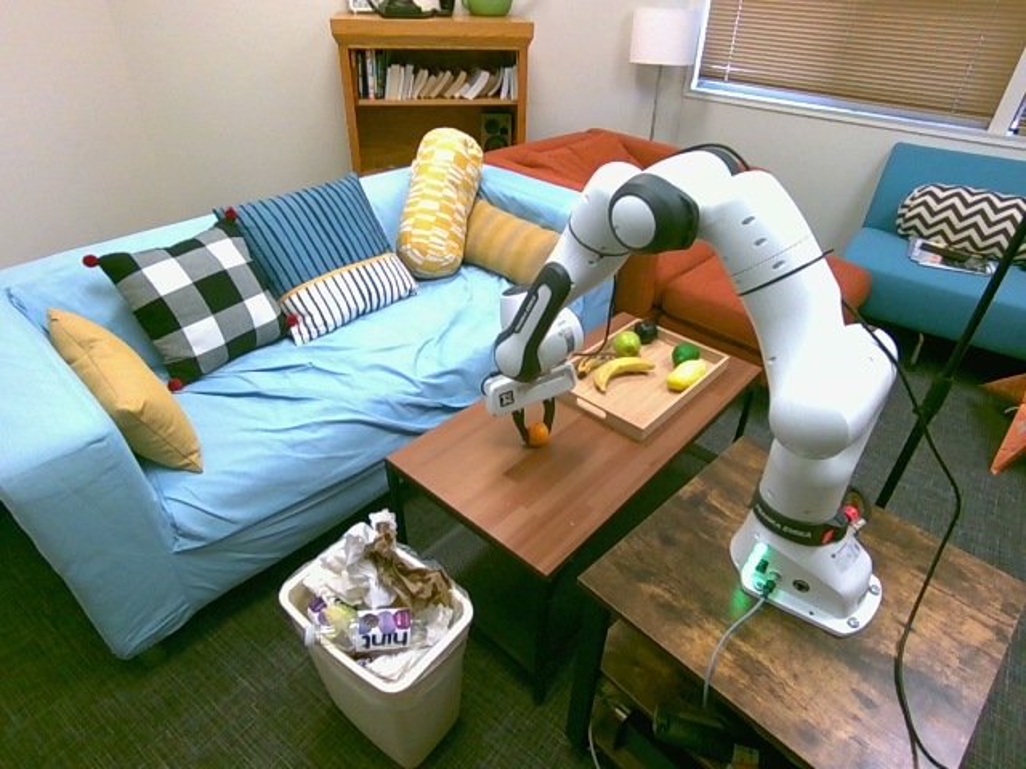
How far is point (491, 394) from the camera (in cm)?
127.4
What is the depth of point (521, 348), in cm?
109.7
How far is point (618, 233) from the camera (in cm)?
94.6
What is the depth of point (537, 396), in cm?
132.3
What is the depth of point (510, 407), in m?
1.305
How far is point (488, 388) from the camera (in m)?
1.280
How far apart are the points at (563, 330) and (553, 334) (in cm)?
2.4
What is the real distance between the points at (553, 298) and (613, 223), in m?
0.152
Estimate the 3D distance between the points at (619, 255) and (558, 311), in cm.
13.1
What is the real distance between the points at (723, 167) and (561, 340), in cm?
41.0
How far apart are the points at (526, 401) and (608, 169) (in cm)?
53.6
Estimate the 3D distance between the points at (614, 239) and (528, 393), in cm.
44.3
